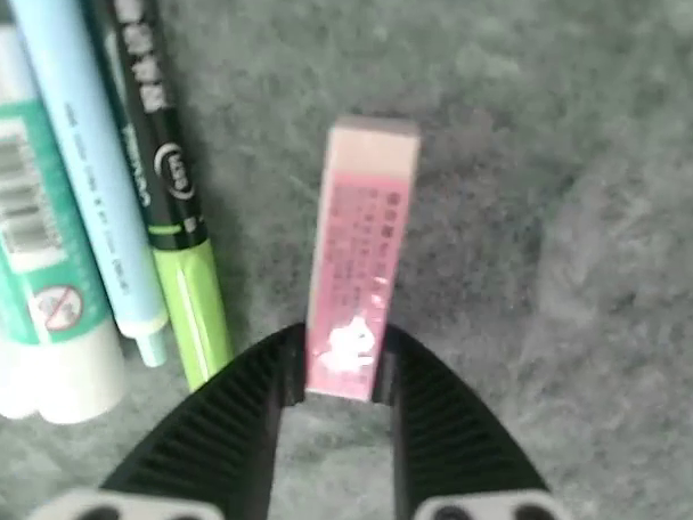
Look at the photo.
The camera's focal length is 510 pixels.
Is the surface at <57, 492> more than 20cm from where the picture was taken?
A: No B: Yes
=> A: No
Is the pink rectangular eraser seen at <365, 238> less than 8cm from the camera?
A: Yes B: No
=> B: No
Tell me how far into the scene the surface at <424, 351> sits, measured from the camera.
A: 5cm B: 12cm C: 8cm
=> B: 12cm
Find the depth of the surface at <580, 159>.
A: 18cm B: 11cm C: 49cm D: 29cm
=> B: 11cm
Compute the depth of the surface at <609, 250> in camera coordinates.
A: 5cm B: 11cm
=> B: 11cm
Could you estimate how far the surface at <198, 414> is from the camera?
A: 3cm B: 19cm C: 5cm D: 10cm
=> D: 10cm
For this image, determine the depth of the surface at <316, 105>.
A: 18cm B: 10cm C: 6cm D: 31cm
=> B: 10cm
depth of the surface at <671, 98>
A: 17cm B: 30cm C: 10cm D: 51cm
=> C: 10cm
